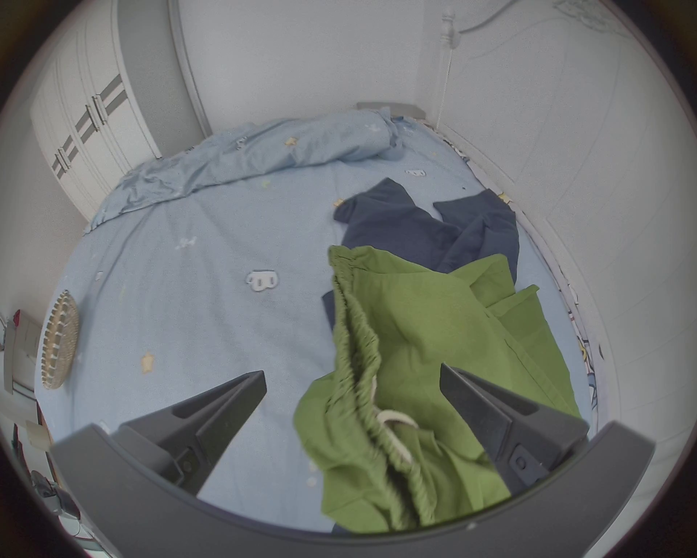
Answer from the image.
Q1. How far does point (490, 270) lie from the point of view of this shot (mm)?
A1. 217 mm

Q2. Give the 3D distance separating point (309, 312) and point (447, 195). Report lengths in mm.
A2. 374 mm

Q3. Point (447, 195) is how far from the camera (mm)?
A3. 363 mm

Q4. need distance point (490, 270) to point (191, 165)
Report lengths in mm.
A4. 797 mm

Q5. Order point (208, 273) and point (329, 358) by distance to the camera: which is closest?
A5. point (329, 358)

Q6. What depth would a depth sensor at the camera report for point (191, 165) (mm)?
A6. 428 mm

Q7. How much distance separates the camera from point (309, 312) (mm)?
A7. 233 mm

